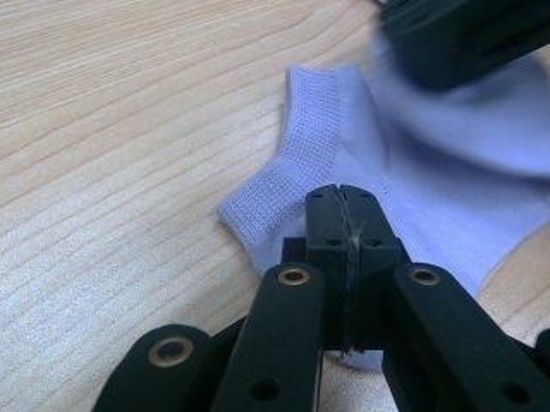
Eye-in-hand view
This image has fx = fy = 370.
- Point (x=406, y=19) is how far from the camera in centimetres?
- 9.0 centimetres.
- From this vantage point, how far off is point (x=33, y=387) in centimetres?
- 9.0 centimetres.
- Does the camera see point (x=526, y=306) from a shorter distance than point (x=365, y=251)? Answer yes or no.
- No.
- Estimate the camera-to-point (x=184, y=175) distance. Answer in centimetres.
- 11.8 centimetres.
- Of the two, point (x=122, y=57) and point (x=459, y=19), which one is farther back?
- Point (x=122, y=57).
